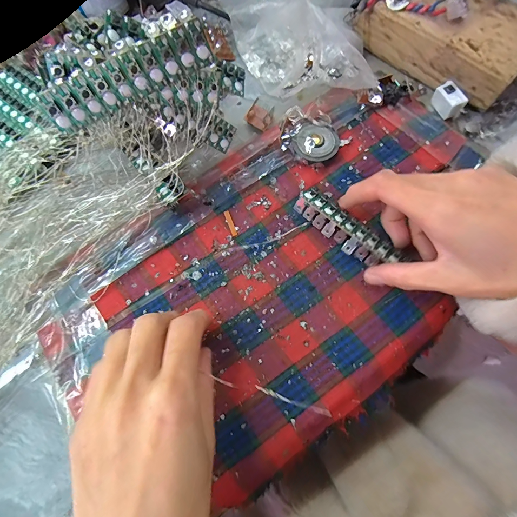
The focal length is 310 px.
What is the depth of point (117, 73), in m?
0.162
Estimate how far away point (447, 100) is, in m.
0.258
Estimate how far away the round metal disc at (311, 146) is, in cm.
25.5
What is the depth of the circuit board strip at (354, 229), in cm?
22.6
